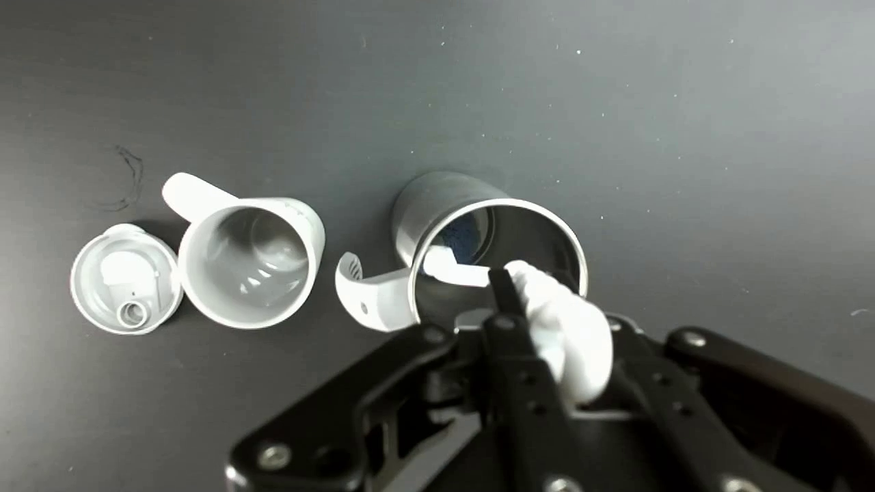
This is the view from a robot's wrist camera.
Q1. the pale lid at (x=126, y=272) how wide
I need it in cm. Return JSON.
A1. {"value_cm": 8.9}

Q2. So how far away from us is the pale lid at (x=126, y=272) in this picture, in cm? Return JSON.
A2. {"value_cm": 42.3}

